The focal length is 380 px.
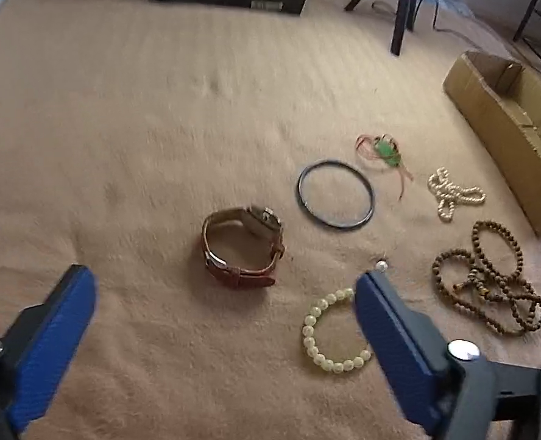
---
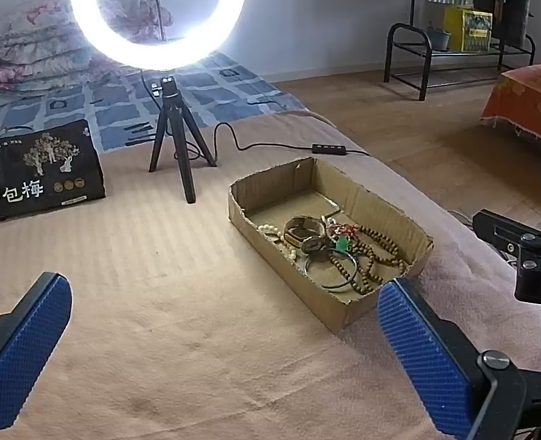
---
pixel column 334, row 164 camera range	71.9 centimetres.
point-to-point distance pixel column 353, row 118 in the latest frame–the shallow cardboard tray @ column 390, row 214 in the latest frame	128.1 centimetres.
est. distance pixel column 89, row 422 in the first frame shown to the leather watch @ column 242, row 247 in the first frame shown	16.1 centimetres.
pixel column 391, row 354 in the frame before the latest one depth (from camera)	9.0 centimetres.
